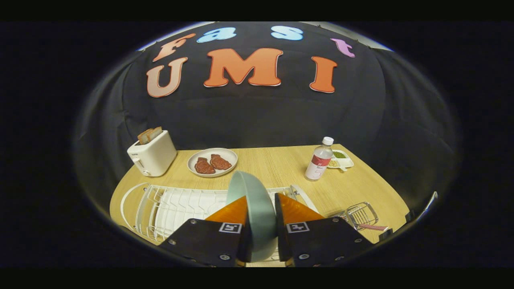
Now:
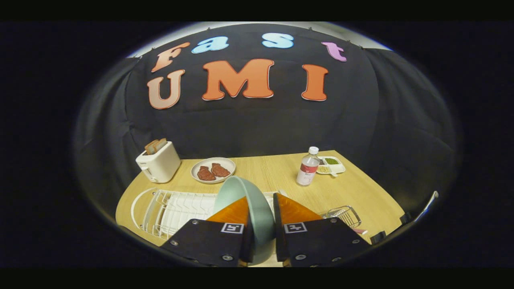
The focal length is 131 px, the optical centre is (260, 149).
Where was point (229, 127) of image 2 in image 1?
[231, 116]
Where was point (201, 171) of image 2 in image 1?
[199, 163]
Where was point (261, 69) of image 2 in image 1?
[269, 57]
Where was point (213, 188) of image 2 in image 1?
[213, 183]
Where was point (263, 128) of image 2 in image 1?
[268, 118]
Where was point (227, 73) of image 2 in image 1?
[233, 60]
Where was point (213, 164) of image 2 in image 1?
[213, 156]
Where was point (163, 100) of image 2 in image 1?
[161, 88]
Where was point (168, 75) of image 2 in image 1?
[170, 63]
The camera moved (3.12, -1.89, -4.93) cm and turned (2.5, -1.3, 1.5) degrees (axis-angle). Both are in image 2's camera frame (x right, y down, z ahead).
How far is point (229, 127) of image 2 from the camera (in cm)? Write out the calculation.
In image 1: (231, 116)
Lens distortion: too large to triangulate
Estimated depth ≈ 63.8 cm
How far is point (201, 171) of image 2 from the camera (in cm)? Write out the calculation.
In image 1: (199, 163)
Lens distortion: too large to triangulate
Estimated depth ≈ 51.9 cm
